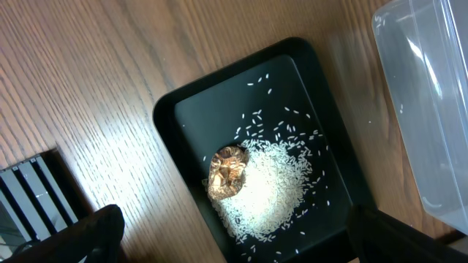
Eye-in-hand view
1. For alignment with the black tray @ (197, 114), would you move the gripper left or right?
left
2. Would the gripper still be short of the black tray @ (197, 114) after advancing 3 inches in the direction it points? (yes/no)
Yes.
